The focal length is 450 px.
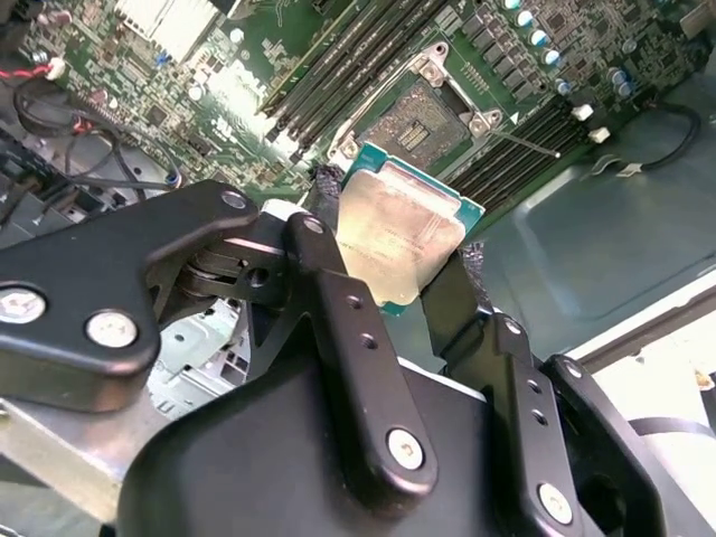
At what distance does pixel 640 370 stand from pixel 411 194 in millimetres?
336

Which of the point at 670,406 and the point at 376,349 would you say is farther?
the point at 670,406

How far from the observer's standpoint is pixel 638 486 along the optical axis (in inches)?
3.33

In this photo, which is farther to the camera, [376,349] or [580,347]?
[580,347]

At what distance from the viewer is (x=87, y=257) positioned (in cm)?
6.9

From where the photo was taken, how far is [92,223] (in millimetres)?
75

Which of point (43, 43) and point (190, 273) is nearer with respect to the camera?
point (190, 273)

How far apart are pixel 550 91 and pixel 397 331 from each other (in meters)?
0.193

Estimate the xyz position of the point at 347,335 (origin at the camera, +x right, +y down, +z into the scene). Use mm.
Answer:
(-1, 12, 76)

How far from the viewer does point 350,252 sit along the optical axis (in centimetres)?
14.8

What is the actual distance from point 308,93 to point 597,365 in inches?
8.79

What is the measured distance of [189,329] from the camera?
0.291 meters

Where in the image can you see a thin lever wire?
(521, 141)

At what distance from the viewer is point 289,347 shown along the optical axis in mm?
91

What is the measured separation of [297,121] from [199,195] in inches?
8.18

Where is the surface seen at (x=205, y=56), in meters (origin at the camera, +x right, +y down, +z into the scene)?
(-0.094, -0.131, 0.275)

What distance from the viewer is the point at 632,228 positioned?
23.5 centimetres

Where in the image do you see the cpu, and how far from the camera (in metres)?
(398, 241), 0.145 metres

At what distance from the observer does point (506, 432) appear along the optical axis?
0.079m
